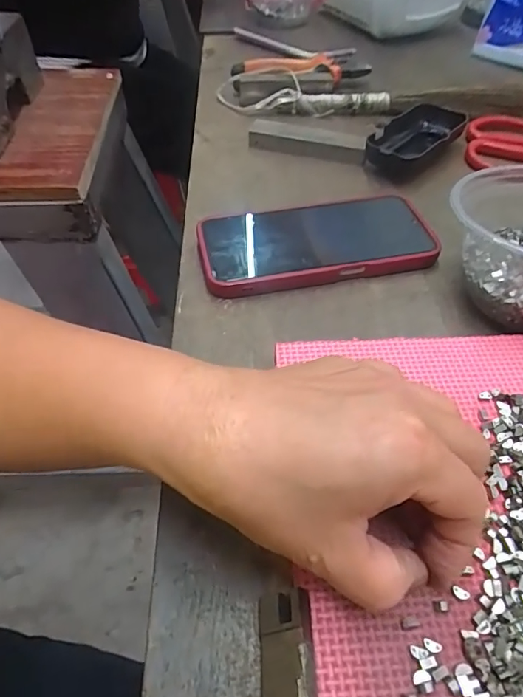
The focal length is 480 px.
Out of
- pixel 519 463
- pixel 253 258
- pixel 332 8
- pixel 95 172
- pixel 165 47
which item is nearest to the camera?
pixel 519 463

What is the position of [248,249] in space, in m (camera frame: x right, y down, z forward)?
(-0.009, -0.069, 0.338)

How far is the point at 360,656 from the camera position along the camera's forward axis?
0.597 feet

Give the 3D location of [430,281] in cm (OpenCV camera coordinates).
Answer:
(11.9, -4.7, 34.0)

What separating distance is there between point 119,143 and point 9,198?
9.79 inches

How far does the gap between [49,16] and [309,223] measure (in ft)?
2.972

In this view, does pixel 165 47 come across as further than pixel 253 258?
Yes

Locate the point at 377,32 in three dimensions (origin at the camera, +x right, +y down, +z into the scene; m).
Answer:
(0.153, -0.417, 0.636)

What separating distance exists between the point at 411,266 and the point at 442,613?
0.737ft

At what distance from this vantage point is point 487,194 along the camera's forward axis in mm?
323

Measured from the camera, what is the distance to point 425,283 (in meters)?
0.339

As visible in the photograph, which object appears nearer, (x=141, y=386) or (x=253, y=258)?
(x=141, y=386)

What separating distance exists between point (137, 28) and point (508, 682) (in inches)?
44.56

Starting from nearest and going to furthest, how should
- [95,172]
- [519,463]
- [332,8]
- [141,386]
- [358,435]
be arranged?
[358,435] < [141,386] < [519,463] < [95,172] < [332,8]

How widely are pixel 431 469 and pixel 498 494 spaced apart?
86 millimetres

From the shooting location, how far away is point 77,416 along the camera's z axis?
188mm

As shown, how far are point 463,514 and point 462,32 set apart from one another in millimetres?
741

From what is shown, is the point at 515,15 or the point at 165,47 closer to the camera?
the point at 515,15

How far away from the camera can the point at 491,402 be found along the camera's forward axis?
0.831 feet

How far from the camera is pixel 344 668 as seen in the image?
18.0 centimetres

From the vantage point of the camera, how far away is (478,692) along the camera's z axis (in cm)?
17.3

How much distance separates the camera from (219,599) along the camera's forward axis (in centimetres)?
20.8

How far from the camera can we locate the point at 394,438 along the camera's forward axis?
0.160m
